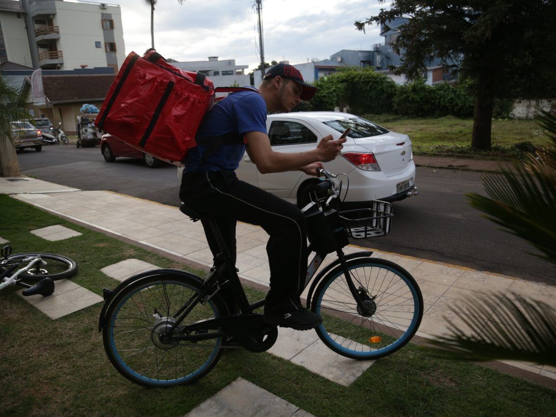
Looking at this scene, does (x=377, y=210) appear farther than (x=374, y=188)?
No

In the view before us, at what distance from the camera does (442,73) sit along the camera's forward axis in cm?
4809

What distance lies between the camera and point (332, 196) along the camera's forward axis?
299cm

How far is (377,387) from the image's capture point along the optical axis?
2.89m

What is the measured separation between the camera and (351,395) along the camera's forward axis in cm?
282

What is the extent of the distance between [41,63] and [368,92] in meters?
43.9

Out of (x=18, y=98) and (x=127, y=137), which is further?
(x=18, y=98)

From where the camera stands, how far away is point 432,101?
3019 cm

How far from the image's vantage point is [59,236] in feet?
21.4

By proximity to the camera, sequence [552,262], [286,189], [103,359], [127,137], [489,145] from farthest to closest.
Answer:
1. [489,145]
2. [286,189]
3. [103,359]
4. [127,137]
5. [552,262]

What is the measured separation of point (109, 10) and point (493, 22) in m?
57.6

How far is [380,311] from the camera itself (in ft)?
11.5

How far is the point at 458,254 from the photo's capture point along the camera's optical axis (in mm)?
5639

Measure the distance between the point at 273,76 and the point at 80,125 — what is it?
82.0 feet

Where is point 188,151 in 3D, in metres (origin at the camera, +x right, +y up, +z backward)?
(-0.54, 0.34, -2.70)

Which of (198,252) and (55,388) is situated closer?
(55,388)

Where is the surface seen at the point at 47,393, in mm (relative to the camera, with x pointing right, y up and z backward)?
(-1507, -1206, -2942)

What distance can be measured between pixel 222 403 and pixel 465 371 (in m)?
1.63

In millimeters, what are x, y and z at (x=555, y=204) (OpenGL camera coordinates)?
(847, 14, -1345)

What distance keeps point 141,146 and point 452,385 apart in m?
2.46

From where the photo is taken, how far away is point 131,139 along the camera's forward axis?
8.56 feet

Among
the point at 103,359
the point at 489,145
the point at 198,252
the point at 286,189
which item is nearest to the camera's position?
the point at 103,359

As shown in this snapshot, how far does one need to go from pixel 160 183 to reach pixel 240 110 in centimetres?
952
